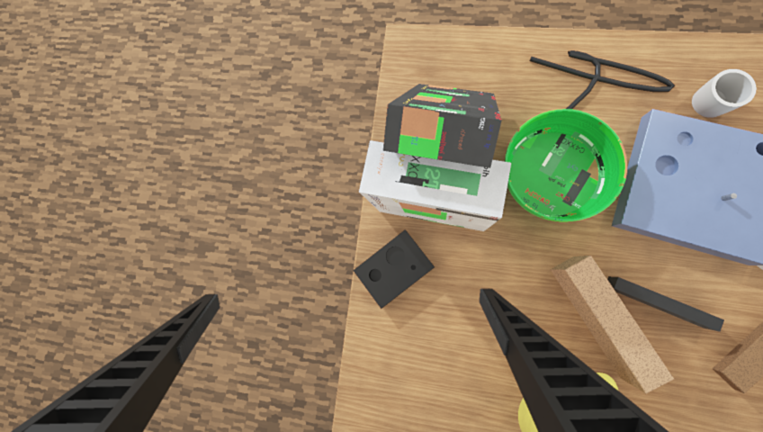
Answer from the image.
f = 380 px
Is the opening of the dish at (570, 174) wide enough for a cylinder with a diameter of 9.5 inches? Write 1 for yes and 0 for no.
0
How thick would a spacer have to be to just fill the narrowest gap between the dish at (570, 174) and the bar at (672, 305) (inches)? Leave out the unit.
2.9
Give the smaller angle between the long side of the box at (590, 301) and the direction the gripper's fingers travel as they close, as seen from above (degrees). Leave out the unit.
62
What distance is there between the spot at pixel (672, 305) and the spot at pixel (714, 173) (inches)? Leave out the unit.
5.9
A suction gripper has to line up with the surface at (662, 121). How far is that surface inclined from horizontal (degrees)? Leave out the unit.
0
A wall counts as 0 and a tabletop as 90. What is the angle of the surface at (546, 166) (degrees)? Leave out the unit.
90
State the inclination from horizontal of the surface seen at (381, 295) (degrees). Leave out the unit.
0
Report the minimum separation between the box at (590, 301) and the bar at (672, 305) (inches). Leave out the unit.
0.4
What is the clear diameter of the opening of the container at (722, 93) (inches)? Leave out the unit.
1.4
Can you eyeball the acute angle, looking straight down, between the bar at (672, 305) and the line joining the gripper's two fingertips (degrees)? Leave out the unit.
25
